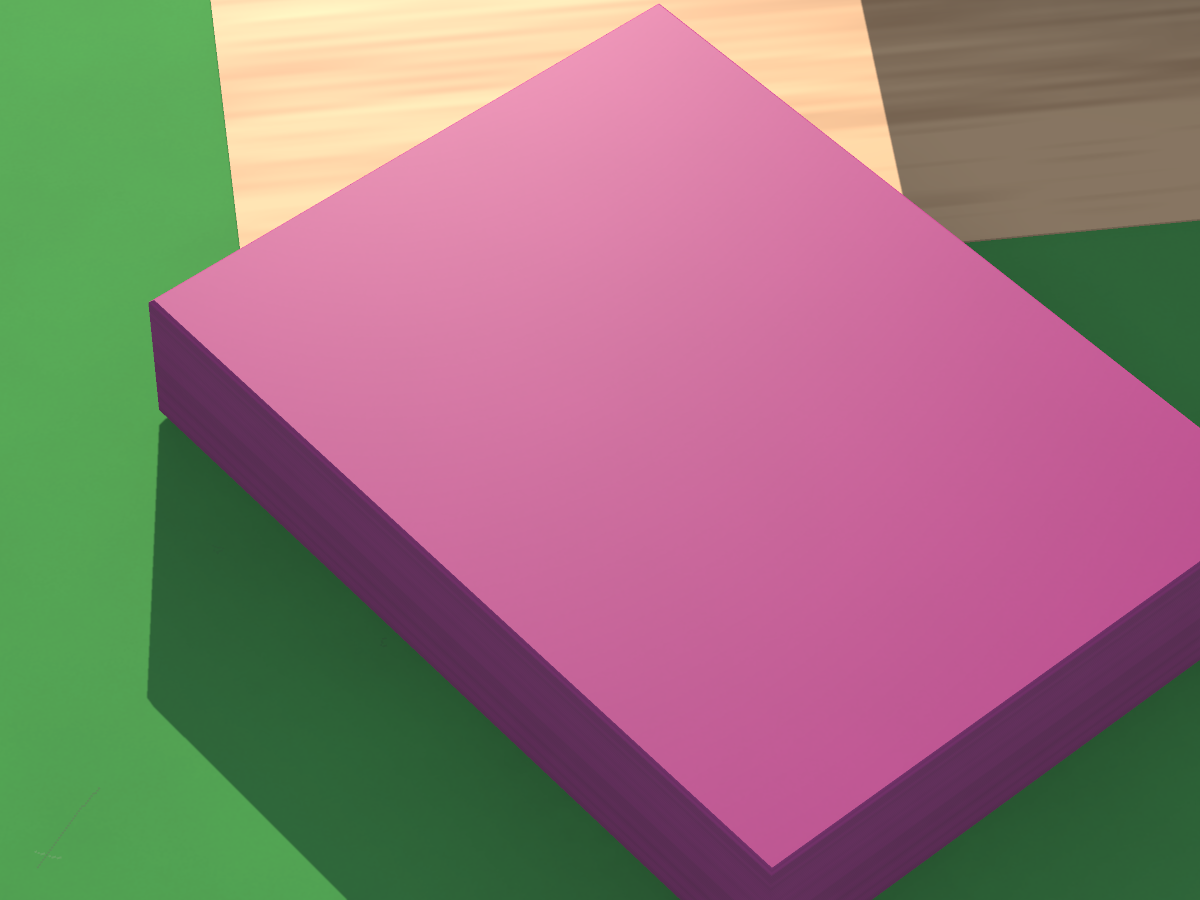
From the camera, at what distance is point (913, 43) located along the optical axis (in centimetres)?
86.3

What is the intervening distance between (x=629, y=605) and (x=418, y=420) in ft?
0.184

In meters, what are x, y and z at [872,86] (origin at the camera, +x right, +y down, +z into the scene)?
(0.055, -0.073, 0.854)

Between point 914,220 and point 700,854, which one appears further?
point 914,220

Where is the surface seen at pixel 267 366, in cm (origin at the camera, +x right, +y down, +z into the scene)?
(-6.0, -1.5, 76.0)

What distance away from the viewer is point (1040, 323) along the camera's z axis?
0.769m

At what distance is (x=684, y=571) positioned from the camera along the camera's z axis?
28.72 inches

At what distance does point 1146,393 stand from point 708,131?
102mm

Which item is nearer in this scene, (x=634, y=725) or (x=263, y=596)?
(x=634, y=725)

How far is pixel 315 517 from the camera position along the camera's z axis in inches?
29.95

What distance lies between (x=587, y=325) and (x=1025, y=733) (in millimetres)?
112

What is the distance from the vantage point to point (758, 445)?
2.457 ft

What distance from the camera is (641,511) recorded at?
0.738m

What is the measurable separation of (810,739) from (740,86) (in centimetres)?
15.7

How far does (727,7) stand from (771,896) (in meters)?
0.241

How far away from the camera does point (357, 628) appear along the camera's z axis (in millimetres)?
761

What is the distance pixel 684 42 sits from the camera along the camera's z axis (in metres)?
0.817

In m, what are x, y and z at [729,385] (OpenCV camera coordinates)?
(0.023, -0.012, 0.758)

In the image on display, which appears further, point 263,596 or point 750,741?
point 263,596

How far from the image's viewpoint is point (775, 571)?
730 millimetres

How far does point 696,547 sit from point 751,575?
0.037 feet
